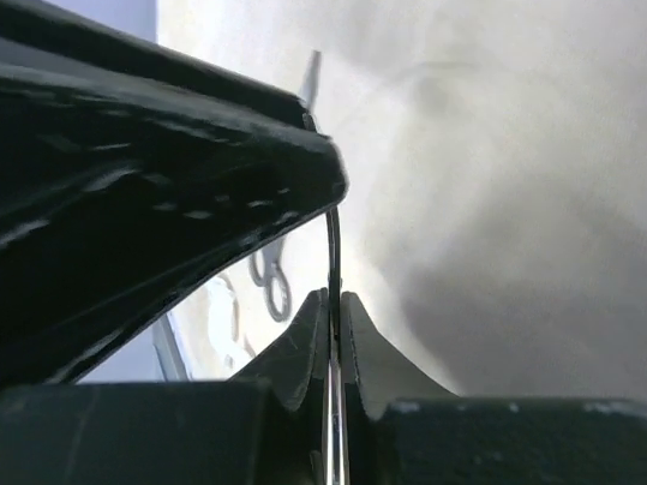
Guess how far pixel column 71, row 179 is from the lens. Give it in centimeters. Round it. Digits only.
6
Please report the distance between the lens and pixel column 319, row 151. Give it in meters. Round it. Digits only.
0.08
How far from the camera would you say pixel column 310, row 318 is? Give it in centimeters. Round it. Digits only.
12
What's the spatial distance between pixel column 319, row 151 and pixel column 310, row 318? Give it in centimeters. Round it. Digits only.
5
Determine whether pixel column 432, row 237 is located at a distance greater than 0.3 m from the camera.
no
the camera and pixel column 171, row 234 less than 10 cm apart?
yes
